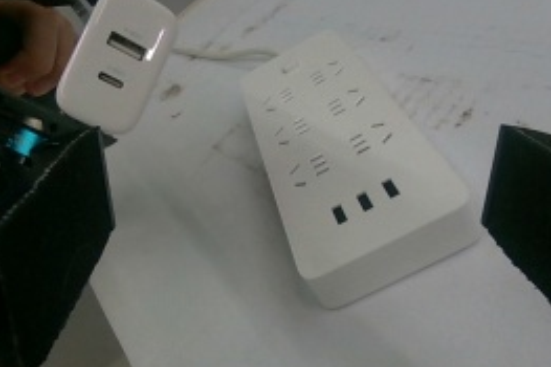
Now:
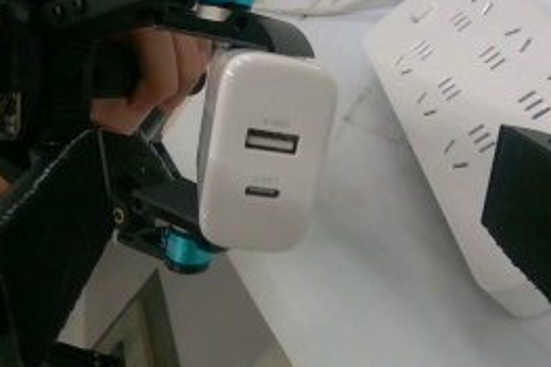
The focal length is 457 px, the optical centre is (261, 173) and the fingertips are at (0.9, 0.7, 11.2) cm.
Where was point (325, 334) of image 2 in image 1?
[164, 330]
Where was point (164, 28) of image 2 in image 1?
out of view
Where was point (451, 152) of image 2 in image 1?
[295, 174]
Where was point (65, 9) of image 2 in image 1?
out of view
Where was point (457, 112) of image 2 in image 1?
[304, 144]
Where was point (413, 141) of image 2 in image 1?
[268, 165]
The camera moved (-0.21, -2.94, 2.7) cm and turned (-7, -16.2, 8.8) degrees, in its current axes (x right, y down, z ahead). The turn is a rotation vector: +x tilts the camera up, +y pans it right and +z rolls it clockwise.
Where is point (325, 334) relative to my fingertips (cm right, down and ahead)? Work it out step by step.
Same point in image 1: (164, 330)
Lens distortion: small
Without the rotation = (164, 330) rotated by (7, 16.2, -8.8) degrees = (315, 271)
Shift in y = 271 − 334 = -63 px
Pixels from centre = 271 − 173 = 98 px
Depth = (focal length × move down − pixels from centre × move ahead) ÷ shift = (457 × (-2.94) − 98 × 2.7) ÷ (-63) = (-1343.58 − 264.6) ÷ (-63) = -1608.18 ÷ (-63) = 25.5 cm
Right of the camera = (x − centre x) × depth ÷ focal length = (325 − 261) × 25.5 ÷ 457 = 3.6 cm
Down from the camera = (y − centre y) × depth ÷ focal length = (334 − 173) × 25.5 ÷ 457 = 9.0 cm
From the fingertips = (right, down, depth) − fingertips = (3.6, 9.0, 25.5) − (0.9, 0.7, 11.2) = (2.7, 8.3, 14.3) cm
Between the fingers? no
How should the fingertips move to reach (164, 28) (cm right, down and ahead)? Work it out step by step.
Same point in image 1: out of view, so can't triangulate
Depth by eye ≈ 12.1 cm
Right of the camera = (x − centre x) × depth ÷ focal length = (164 − 261) × 12.1 ÷ 457 = -2.6 cm
Down from the camera = (y − centre y) × depth ÷ focal length = (28 − 173) × 12.1 ÷ 457 = -3.8 cm
From the fingertips = (right, down, depth) − fingertips = (-2.6, -3.8, 12.1) − (0.9, 0.7, 11.2) = (-3.5, -4.5, 0.9) cm
Between the fingers? no
